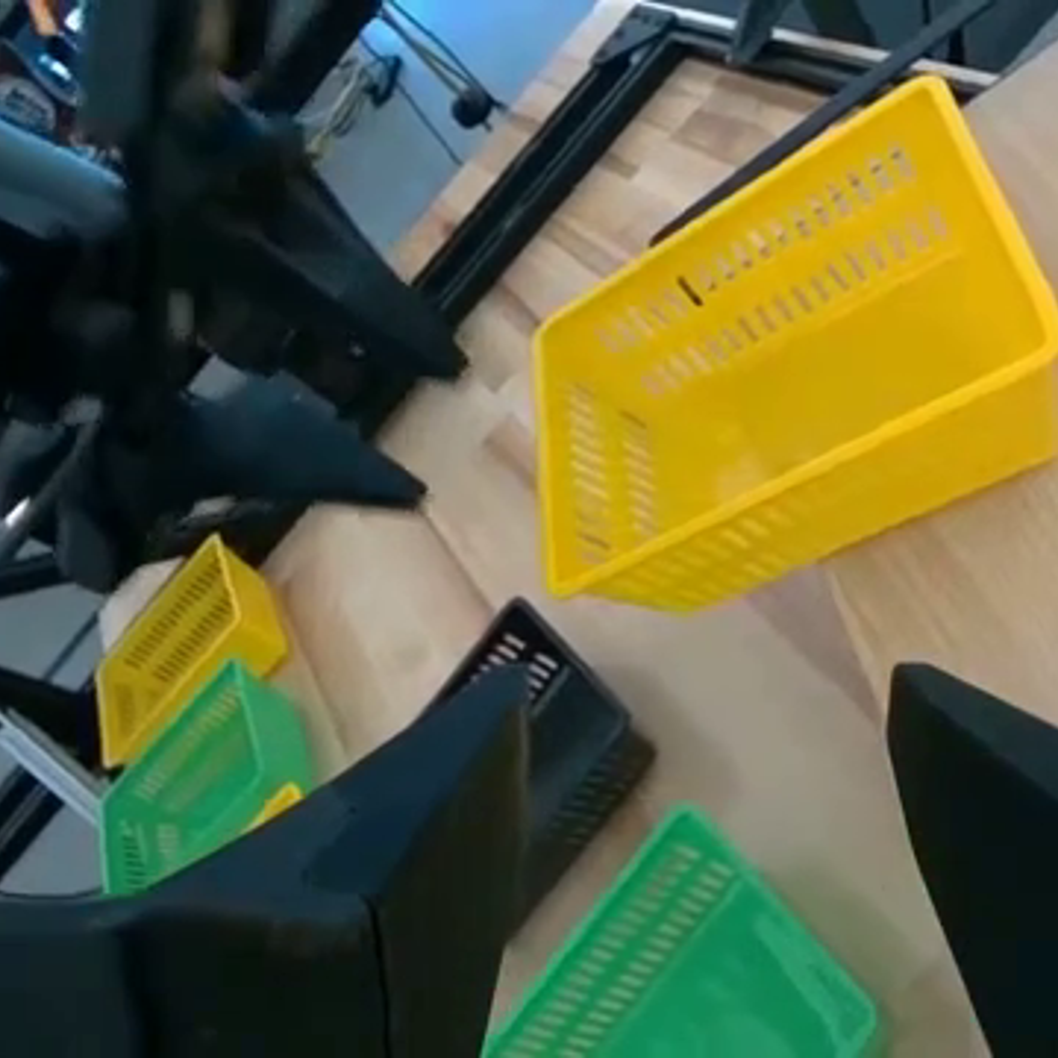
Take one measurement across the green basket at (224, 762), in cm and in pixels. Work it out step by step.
Physical span ≈ 16.4 cm
Edge pixels: (104, 834), (296, 708)
Apparent span = √((296 - 104)² + (834 - 708)²) = 230 px
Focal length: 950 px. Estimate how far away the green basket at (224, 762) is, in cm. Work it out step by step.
Distance from the camera = focal length × physical span / apparent span = 950 × 16.4 / 230 = 67.7 cm
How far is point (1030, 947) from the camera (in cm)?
7.8
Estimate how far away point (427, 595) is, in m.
0.63
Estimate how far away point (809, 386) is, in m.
0.33
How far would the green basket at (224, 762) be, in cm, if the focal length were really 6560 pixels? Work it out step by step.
Distance from the camera = focal length × physical span / apparent span = 6560 × 16.4 / 230 = 467.8 cm
